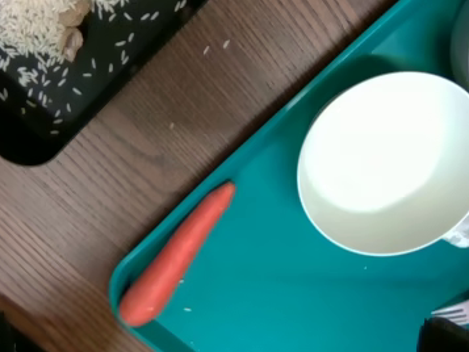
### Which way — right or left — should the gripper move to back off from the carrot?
right

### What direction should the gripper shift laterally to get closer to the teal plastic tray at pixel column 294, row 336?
right

